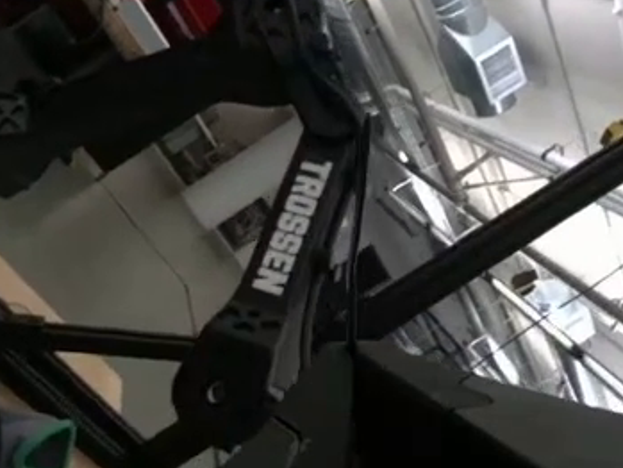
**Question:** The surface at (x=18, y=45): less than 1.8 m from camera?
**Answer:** no

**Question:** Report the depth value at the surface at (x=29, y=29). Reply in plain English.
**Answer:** From the viewpoint of this photo, the surface at (x=29, y=29) is 3.05 m away.

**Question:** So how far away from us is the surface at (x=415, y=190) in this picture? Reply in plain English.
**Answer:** The depth of the surface at (x=415, y=190) is 4.99 m.

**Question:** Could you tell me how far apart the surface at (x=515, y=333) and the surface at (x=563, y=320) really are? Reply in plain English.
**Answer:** The distance of the surface at (x=515, y=333) from the surface at (x=563, y=320) is about 0.40 m.

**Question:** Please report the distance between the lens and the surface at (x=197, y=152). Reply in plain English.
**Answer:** The camera is separated from the surface at (x=197, y=152) by 4.84 m.

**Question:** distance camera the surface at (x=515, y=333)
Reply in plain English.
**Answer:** The surface at (x=515, y=333) appears at a camera distance of 4.83 m.

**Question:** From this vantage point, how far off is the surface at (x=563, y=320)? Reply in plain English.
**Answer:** The surface at (x=563, y=320) has a depth from the camera of 4.63 m.

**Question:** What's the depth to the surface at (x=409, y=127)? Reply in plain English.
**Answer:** In camera coordinates, the surface at (x=409, y=127) has a depth of 5.14 m.

